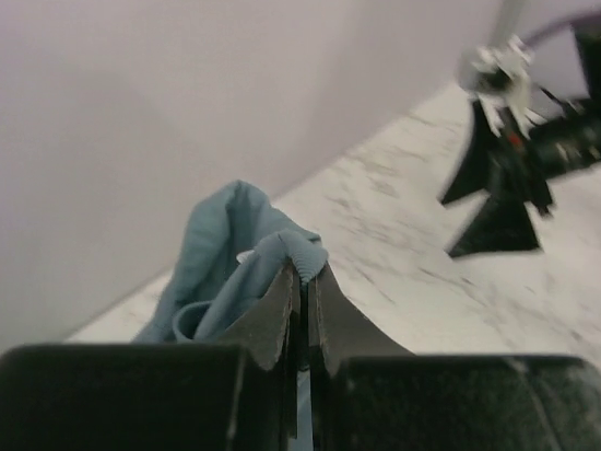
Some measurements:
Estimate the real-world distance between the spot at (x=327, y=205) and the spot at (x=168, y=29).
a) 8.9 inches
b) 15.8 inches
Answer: b) 15.8 inches
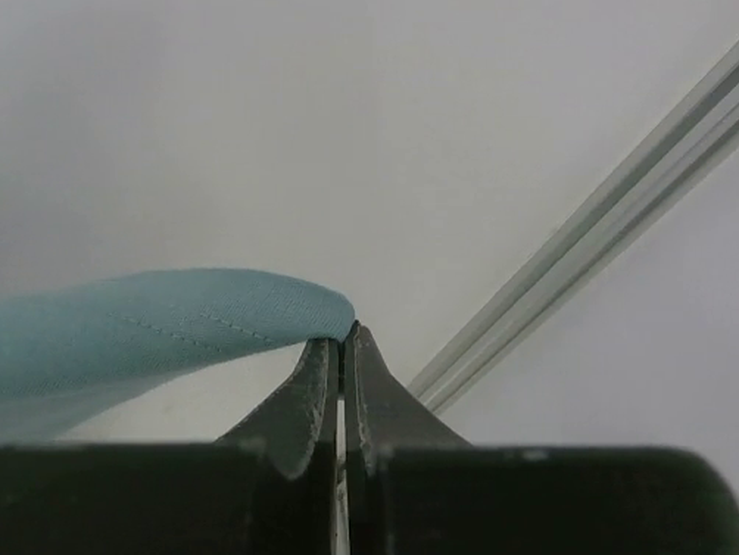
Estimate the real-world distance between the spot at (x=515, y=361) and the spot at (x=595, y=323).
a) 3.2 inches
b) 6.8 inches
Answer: a) 3.2 inches
